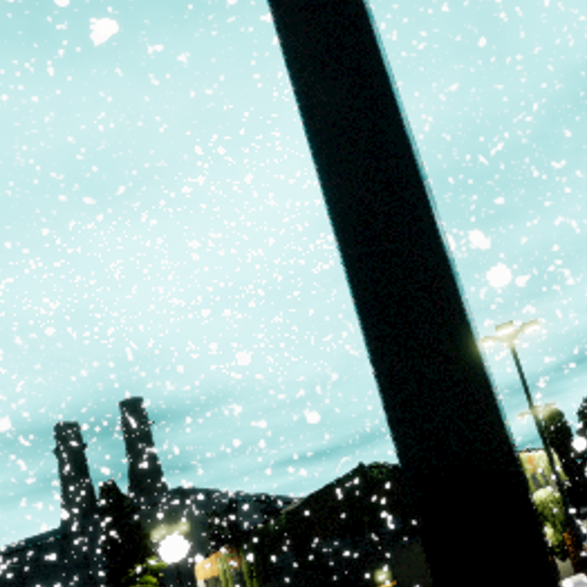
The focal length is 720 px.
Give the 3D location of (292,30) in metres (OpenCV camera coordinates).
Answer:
(0.02, -0.49, 1.45)

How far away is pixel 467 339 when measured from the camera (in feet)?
3.72

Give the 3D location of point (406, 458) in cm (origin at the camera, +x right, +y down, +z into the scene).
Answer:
(18, 27, 111)

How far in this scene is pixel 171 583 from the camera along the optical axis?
2537 inches

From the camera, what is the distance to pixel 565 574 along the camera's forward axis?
3874 centimetres

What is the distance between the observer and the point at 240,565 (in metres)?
46.5

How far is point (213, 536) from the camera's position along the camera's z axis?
205 ft

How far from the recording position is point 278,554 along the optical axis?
45743 mm

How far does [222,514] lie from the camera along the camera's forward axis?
73.0 meters

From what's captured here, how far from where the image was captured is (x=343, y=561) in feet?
144

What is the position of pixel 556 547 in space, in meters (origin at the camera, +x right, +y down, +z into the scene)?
(15.53, 15.14, 38.96)

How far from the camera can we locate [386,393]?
1.16 m
